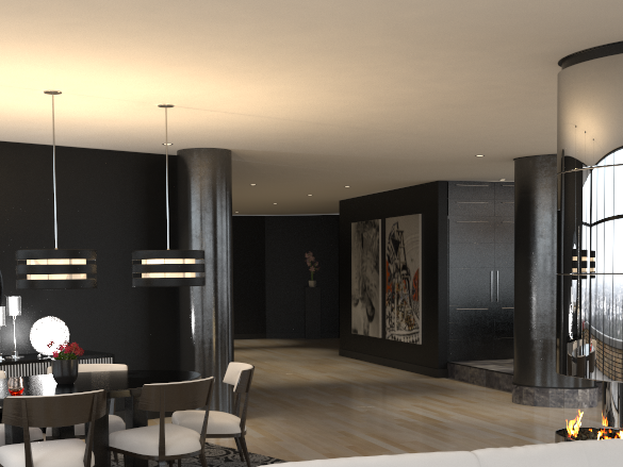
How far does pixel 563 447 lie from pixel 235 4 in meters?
2.42

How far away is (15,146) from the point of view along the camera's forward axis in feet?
28.4

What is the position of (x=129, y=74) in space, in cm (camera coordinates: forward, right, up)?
(585, -112, 97)

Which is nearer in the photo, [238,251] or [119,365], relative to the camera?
[119,365]

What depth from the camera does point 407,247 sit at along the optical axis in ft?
45.8

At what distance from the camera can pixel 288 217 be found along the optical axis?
2090cm

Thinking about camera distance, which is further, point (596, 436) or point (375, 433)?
point (375, 433)

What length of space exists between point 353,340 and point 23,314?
8.18 meters

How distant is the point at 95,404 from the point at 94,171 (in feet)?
13.4

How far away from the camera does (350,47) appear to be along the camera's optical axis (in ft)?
17.3

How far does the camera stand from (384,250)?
14.8 meters

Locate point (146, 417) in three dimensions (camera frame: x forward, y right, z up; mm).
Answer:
(6629, -1187, -1324)

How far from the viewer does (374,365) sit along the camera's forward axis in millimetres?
14828

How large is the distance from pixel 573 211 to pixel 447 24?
1.38 metres

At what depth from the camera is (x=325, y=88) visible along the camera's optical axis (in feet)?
21.1

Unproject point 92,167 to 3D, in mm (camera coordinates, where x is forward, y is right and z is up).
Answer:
(9184, -2145, 642)

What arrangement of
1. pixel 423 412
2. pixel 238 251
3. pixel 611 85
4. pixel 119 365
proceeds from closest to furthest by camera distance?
pixel 611 85
pixel 119 365
pixel 423 412
pixel 238 251

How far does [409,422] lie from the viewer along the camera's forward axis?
9239 millimetres

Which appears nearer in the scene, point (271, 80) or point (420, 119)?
point (271, 80)

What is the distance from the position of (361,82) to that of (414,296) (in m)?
7.79

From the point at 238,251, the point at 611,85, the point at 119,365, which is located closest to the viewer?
the point at 611,85

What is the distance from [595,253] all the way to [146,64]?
278 centimetres

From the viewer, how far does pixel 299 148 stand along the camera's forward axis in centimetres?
950
